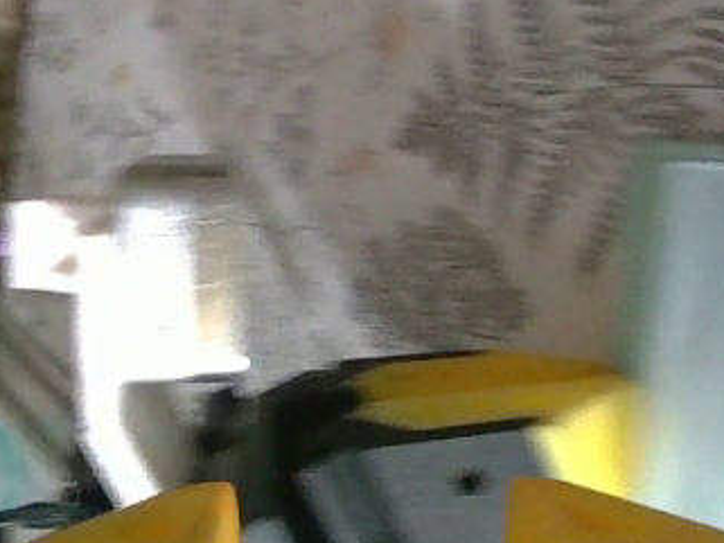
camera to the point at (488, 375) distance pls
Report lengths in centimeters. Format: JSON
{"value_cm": 20.9}
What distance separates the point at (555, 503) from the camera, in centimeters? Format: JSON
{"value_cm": 8.5}
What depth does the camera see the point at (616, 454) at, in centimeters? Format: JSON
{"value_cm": 19.1}
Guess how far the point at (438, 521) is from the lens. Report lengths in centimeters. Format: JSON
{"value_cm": 16.7}
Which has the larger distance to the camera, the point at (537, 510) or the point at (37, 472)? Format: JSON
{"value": "point at (37, 472)"}
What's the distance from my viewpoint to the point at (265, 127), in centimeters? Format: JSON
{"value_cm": 33.1}
